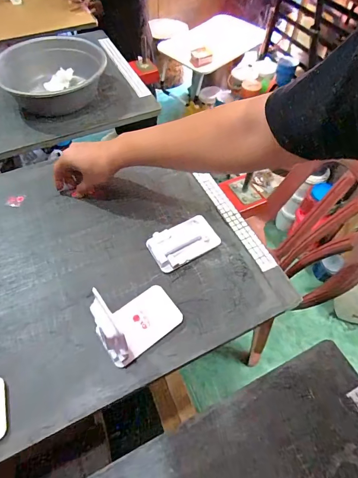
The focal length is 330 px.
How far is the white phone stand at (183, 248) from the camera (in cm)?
53.6
